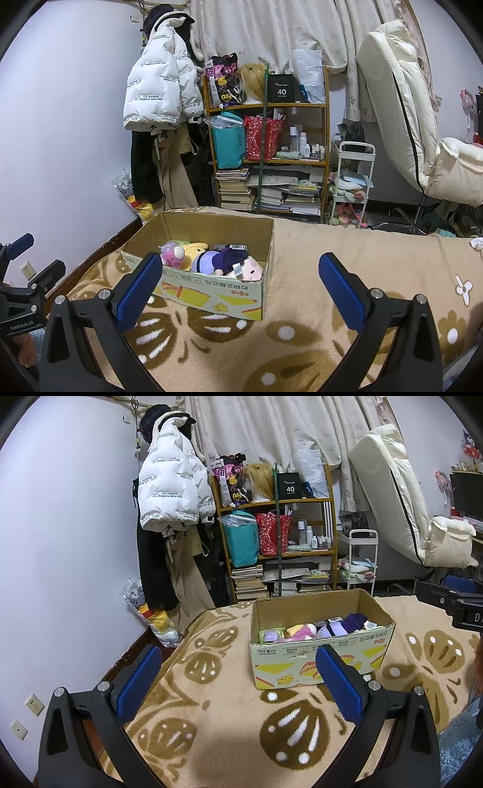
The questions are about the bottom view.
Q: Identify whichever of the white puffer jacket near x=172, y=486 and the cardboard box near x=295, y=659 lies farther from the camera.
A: white puffer jacket
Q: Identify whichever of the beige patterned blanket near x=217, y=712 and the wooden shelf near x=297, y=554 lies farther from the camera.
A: wooden shelf
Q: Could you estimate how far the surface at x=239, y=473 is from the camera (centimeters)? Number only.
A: 92.6
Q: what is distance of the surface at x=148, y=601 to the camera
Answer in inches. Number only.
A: 38.4
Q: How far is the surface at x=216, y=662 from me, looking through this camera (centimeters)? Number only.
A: 39.5
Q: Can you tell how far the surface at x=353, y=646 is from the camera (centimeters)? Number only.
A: 23.6
